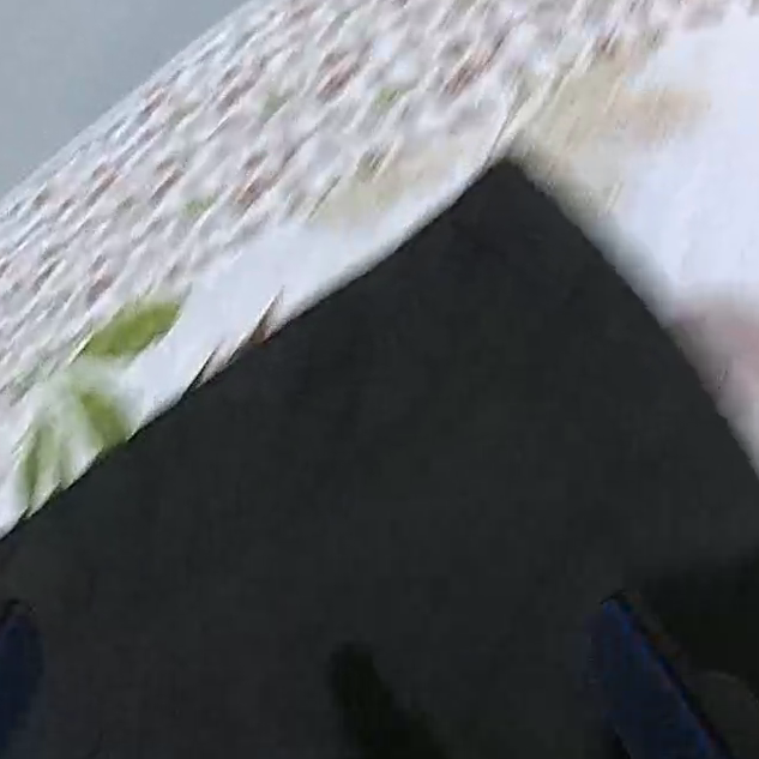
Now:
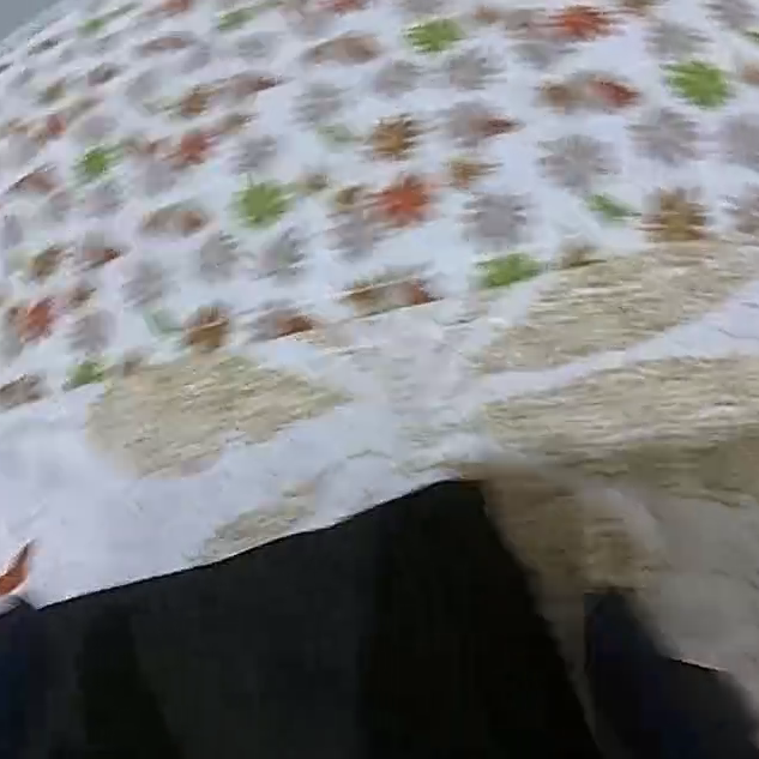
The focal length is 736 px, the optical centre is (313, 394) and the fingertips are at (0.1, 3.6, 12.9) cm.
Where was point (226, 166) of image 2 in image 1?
[360, 85]
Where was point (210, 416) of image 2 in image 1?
[383, 195]
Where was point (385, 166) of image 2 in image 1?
[452, 63]
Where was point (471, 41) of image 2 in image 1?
out of view
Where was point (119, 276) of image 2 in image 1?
[308, 153]
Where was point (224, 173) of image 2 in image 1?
[361, 89]
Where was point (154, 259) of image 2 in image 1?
[328, 139]
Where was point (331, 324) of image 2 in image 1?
[440, 140]
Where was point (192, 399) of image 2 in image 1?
[372, 193]
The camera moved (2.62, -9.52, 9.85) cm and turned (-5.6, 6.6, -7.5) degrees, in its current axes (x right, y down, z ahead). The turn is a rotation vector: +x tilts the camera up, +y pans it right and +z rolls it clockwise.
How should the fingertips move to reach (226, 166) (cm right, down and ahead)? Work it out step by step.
Same point in image 1: (360, 85)
Lens distortion: too large to triangulate
Depth by eye ≈ 16.5 cm
Right of the camera ≈ -2.1 cm
Down from the camera ≈ -5.3 cm
Offset = (right, down, depth) − fingertips = (-2.1, -5.3, 16.5) − (0.1, 3.6, 12.9) = (-2.2, -8.9, 3.6) cm
Would closing now pinch that exact spot? no
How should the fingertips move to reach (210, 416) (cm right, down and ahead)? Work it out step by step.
Same point in image 1: (383, 195)
Lens distortion: small
Without the rotation = (383, 195) rotated by (5.6, -6.6, 7.5) degrees = (330, 123)
Shift in y = 123 − 416 = -293 px
Pixels from centre = 123 − 394 = -271 px
Depth = (focal length × move down − pixels from centre × move ahead) ÷ shift = (736 × (-9.52) − (-271) × 9.85) ÷ (-293) = (-7006.72 − (-2669.35)) ÷ (-293) = -4337.37 ÷ (-293) = 14.8 cm
Right of the camera = (x − centre x) × depth ÷ focal length = (210 − 313) × 14.8 ÷ 736 = -2.1 cm
Down from the camera = (y − centre y) × depth ÷ focal length = (416 − 394) × 14.8 ÷ 736 = 0.4 cm
Offset = (right, down, depth) − fingertips = (-2.1, 0.4, 14.8) − (0.1, 3.6, 12.9) = (-2.2, -3.2, 1.9) cm
Would closing now pinch that exact spot? no
